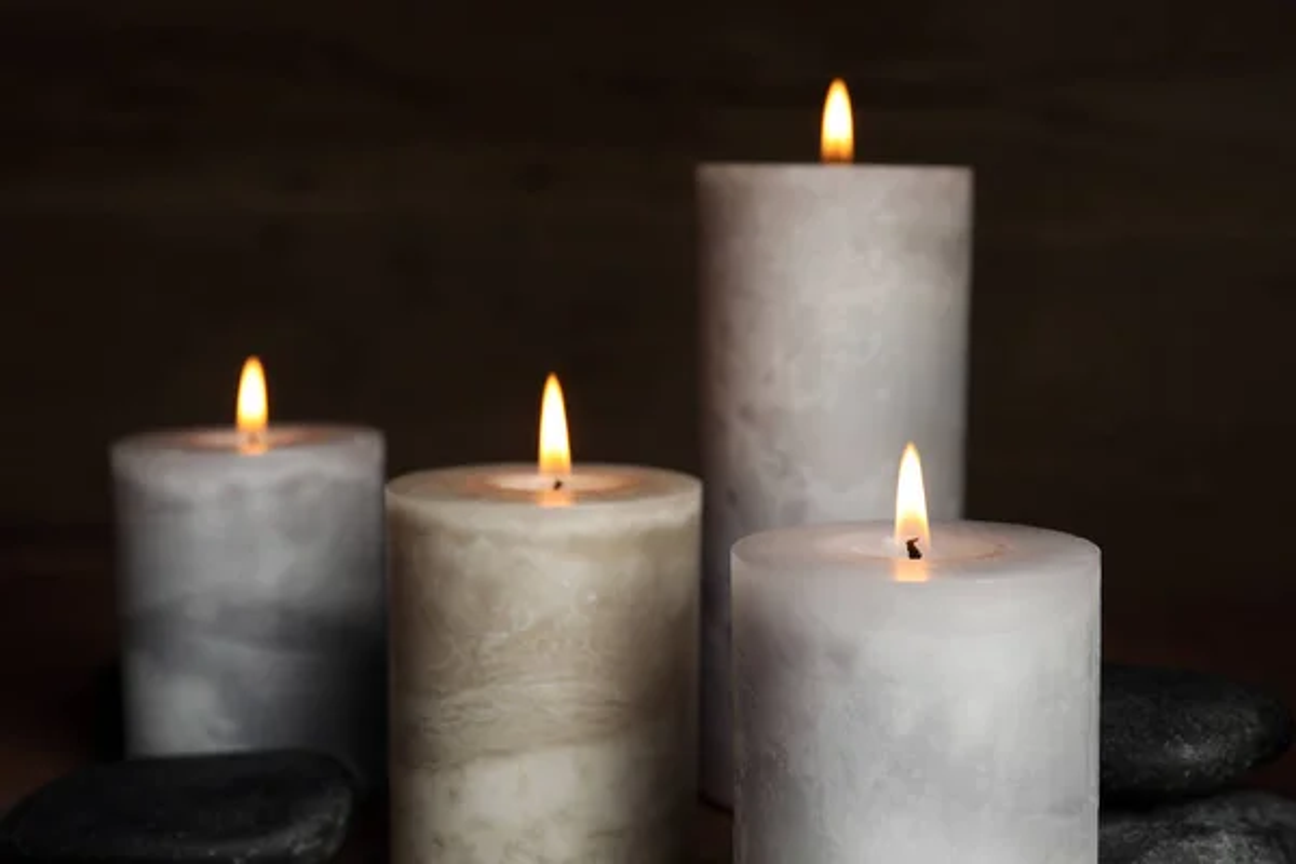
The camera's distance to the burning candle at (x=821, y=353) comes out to 76.5 cm.
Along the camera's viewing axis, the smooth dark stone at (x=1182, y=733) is 72.9 cm out.
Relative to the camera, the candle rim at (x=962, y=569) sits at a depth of 63.9 cm.
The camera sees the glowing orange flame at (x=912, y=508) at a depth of 66.6 cm.
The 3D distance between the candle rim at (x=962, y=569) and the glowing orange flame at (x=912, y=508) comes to 3.0 cm.
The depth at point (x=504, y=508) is 69.9 cm.
